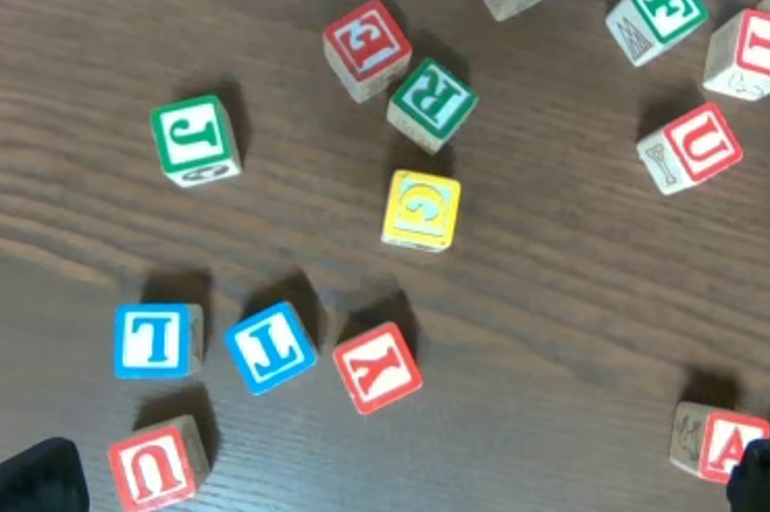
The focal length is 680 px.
In the picture, if the red-lettered block at <377, 365> slid a little to the right, would the sideways gap between the red-lettered block at <377, 365> and the cube at <658, 13> widen?
Answer: no
Which way does the cube at <658, 13> slide in the picture if it's pulled toward the red-lettered block at <377, 365>, right or left?
Answer: left
